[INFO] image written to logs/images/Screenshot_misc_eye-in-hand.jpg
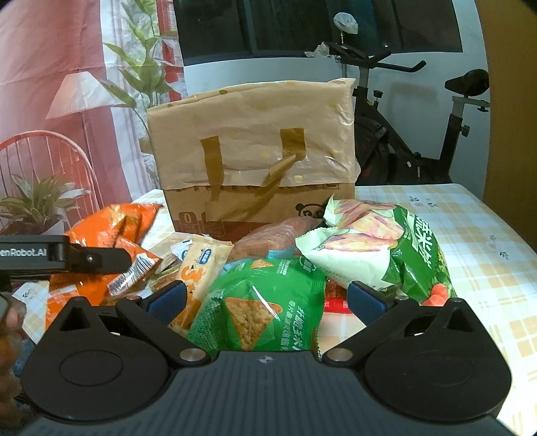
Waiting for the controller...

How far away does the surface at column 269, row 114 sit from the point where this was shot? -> 280 mm.
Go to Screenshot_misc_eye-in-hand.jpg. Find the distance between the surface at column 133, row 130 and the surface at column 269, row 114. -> 621 mm.
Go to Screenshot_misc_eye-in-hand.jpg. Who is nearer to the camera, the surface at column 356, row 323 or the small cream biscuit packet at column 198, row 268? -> The surface at column 356, row 323.
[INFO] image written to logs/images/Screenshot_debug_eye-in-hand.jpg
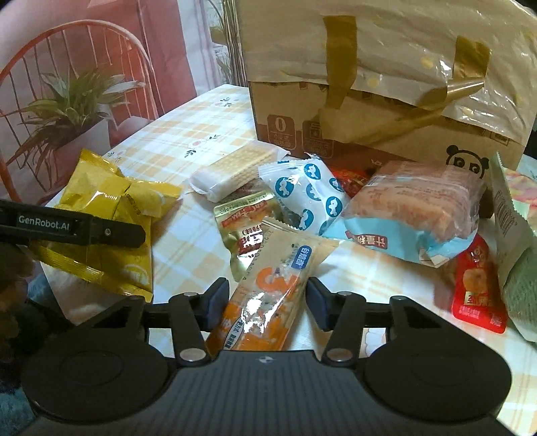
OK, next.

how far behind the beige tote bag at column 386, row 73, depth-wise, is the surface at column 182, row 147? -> 198 mm.
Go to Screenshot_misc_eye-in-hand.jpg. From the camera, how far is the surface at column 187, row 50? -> 1175 mm.
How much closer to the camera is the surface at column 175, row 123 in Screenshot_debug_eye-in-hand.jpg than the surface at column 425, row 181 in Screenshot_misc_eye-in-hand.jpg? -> 595 mm.
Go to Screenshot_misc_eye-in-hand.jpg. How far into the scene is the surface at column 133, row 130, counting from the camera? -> 694 mm.
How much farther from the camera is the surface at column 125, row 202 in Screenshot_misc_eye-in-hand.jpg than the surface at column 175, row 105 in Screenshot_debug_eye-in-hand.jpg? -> 138 mm.
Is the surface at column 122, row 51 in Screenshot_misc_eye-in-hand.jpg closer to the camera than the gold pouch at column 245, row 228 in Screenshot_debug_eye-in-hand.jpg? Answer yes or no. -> No.
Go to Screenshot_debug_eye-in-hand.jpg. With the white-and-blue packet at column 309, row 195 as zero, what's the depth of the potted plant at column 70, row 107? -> 162 mm.
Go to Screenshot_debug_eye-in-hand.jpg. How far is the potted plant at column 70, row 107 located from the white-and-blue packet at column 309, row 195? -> 497 mm.
